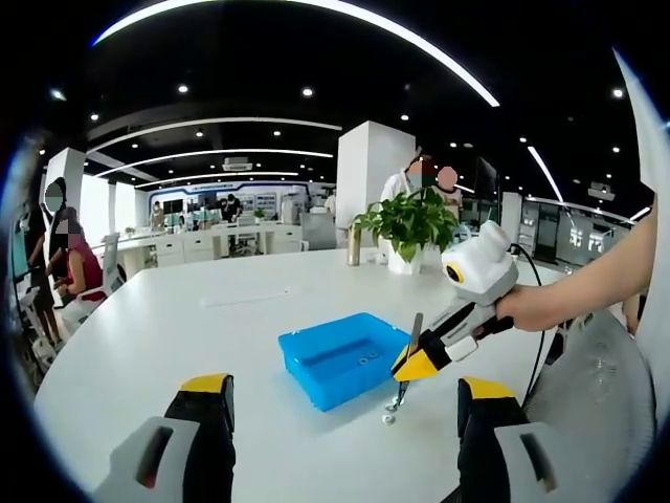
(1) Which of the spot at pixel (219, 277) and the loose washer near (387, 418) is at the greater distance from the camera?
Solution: the spot at pixel (219, 277)
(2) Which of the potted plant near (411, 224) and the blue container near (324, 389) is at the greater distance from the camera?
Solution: the potted plant
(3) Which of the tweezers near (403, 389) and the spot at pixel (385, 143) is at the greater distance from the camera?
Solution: the spot at pixel (385, 143)
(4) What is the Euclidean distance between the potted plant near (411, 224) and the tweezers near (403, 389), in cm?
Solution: 57 cm
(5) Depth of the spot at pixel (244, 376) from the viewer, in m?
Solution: 0.27 m
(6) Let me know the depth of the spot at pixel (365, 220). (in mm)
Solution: 819 mm
